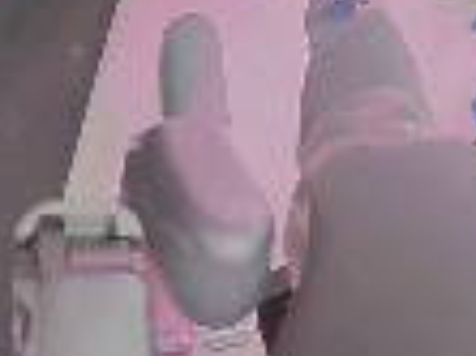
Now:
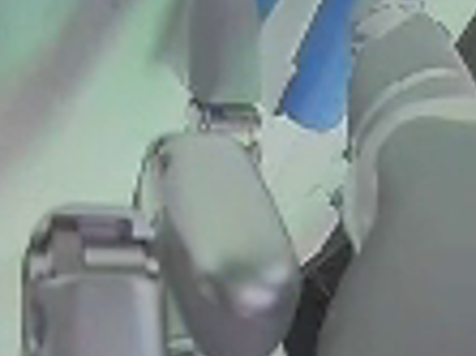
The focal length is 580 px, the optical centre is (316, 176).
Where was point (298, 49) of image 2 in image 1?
out of view
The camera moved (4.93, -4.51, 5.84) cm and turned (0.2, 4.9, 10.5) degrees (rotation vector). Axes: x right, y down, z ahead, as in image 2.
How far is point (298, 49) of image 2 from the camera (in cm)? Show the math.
In image 1: out of view, so can't triangulate
Depth ≈ 17.3 cm
